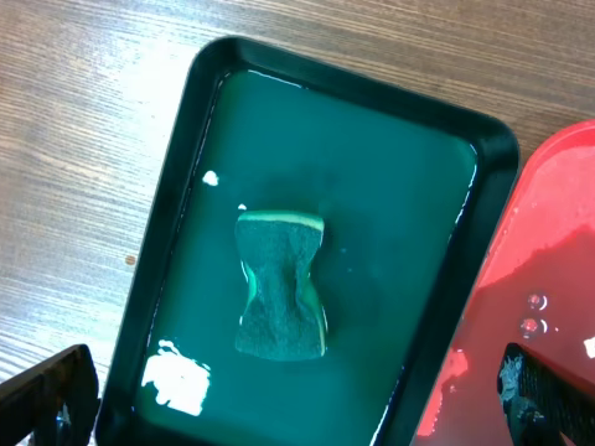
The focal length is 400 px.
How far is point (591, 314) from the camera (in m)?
0.262
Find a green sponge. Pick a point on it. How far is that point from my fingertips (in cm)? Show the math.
Where the fingertips would meet: at (296, 367), depth ≈ 9.5 cm
Green sponge: at (280, 335), depth ≈ 24.3 cm
Ahead = object depth − fingertip depth = 24.3 − 9.5 = 14.8 cm
Right of the fingertips ≈ -1.1 cm
Down from the fingertips ≈ 3.3 cm
Distance = √(ahead² + right² + down²) = √(14.8² + (-1.1)² + 3.3²) = 15.2 cm
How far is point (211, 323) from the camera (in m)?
0.275
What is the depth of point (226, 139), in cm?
25.9
